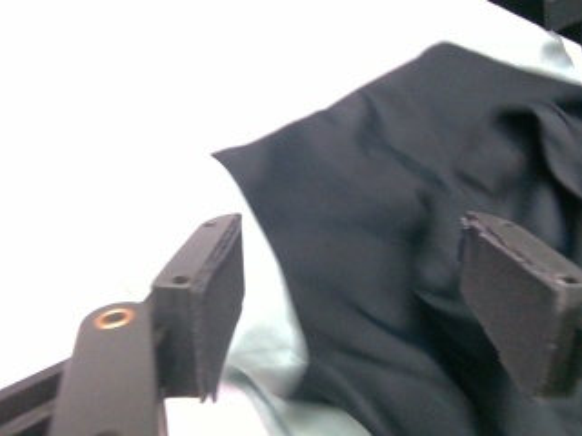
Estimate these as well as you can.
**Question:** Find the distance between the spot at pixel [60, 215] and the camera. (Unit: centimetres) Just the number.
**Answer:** 20.3

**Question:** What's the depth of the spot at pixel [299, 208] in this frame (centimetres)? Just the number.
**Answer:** 22.3

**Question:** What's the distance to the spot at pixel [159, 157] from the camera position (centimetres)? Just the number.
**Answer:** 23.6

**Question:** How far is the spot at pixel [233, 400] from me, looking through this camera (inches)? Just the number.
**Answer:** 6.3

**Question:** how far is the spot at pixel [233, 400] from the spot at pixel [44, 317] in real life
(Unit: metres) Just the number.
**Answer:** 0.088

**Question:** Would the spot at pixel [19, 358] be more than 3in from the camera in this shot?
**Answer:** Yes.

